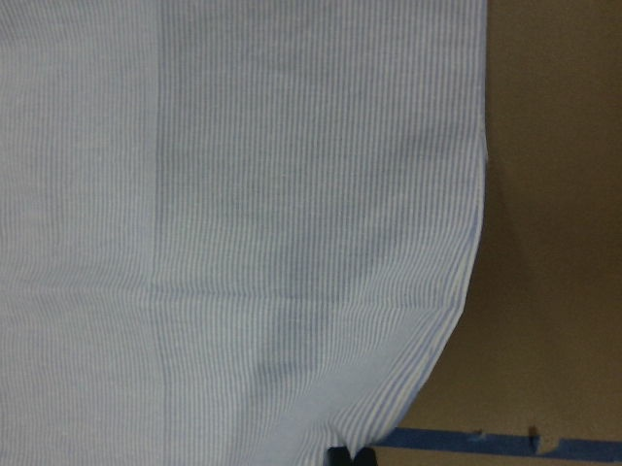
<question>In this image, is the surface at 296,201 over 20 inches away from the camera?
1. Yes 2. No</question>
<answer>2. No</answer>
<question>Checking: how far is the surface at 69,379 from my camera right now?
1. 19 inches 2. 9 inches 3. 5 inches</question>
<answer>2. 9 inches</answer>
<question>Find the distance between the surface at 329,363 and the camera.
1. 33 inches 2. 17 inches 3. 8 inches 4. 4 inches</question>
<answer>3. 8 inches</answer>
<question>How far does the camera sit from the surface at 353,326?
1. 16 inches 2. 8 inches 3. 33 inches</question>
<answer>2. 8 inches</answer>
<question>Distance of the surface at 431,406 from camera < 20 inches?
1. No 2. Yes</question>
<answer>2. Yes</answer>
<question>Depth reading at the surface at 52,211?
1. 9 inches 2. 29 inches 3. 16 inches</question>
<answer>1. 9 inches</answer>
